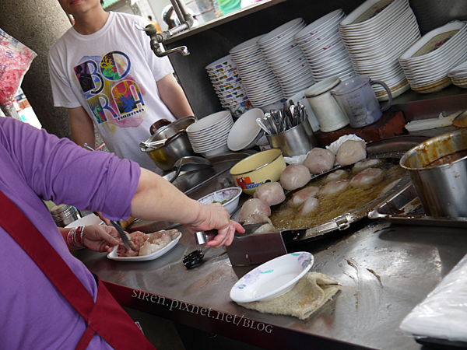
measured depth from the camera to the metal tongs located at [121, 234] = 157 centimetres
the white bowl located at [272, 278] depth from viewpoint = 123 centimetres
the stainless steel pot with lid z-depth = 210 centimetres
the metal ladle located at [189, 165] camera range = 193 centimetres
